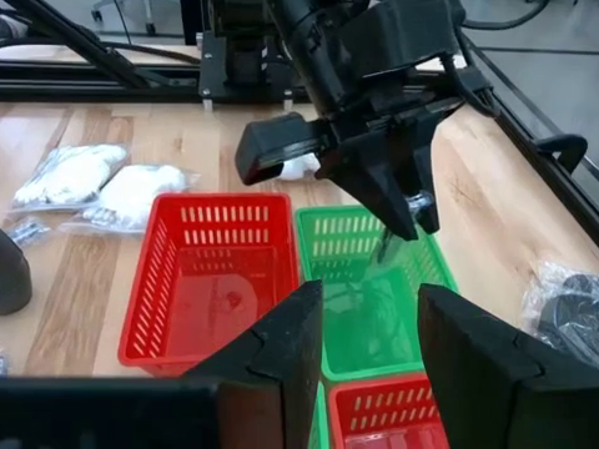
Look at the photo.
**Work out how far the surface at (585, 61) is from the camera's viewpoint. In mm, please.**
~3047 mm

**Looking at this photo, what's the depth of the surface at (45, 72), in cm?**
~56.4 cm

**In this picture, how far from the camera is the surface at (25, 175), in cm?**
~44.4 cm

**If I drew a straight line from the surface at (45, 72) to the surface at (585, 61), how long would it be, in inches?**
~149.4 in

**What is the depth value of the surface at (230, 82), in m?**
~0.558 m

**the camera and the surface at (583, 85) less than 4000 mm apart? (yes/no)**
yes

